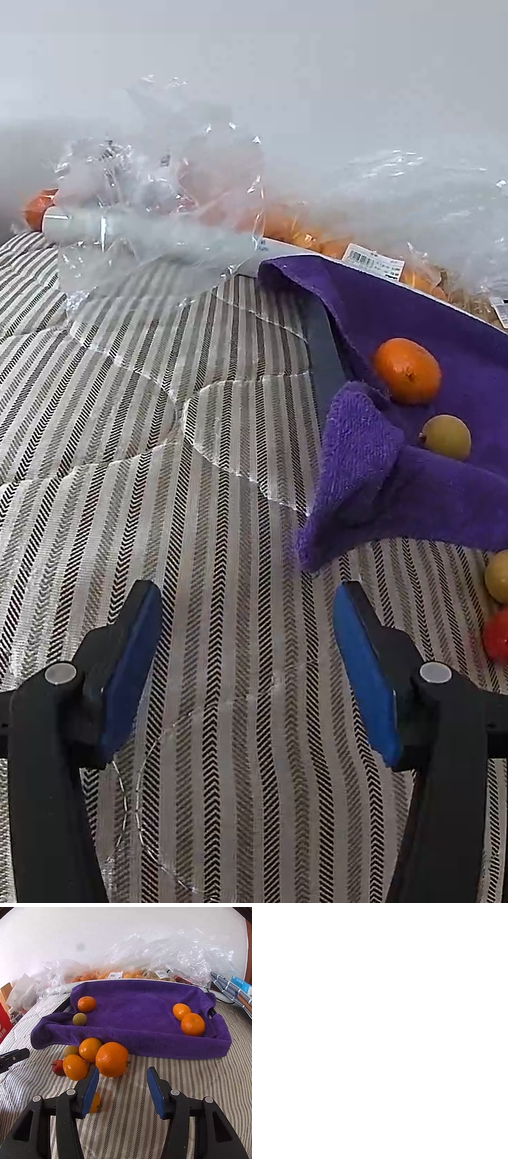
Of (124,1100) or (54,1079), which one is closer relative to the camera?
(124,1100)

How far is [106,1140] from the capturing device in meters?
0.085

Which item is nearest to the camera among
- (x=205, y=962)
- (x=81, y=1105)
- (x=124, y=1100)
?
(x=81, y=1105)

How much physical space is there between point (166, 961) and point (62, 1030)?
36.4 centimetres

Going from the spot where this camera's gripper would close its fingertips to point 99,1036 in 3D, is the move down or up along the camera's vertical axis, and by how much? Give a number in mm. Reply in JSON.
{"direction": "up", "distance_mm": 38}

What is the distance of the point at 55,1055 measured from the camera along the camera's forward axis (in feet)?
0.579

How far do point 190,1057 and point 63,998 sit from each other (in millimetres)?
397

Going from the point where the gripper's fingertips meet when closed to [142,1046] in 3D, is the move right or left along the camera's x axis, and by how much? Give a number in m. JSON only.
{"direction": "right", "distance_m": 0.024}

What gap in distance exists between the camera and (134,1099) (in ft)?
0.395

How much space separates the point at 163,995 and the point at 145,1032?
177 mm

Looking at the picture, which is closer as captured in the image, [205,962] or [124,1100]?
[124,1100]

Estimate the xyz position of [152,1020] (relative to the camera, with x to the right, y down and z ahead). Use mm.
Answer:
(48, -23, 214)

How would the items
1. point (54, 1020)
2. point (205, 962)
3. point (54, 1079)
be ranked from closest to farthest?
1. point (54, 1079)
2. point (54, 1020)
3. point (205, 962)

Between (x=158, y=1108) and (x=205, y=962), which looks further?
(x=205, y=962)

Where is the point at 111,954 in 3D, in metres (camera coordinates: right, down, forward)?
(-0.054, -0.305, 0.386)

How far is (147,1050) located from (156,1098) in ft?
0.287

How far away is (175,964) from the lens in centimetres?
31.3

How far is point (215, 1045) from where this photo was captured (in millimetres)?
129

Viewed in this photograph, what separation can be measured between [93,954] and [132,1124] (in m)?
0.547

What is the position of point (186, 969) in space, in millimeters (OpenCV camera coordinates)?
(188, -198, 297)

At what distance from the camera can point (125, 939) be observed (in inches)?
13.93

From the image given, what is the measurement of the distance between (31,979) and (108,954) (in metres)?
0.390

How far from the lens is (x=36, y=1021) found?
27.2 centimetres

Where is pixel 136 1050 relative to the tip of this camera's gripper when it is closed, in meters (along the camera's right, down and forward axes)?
(0.017, -0.019, 0.033)

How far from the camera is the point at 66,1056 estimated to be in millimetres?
144

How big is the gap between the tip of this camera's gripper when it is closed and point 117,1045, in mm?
31

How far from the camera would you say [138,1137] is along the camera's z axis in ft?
0.283
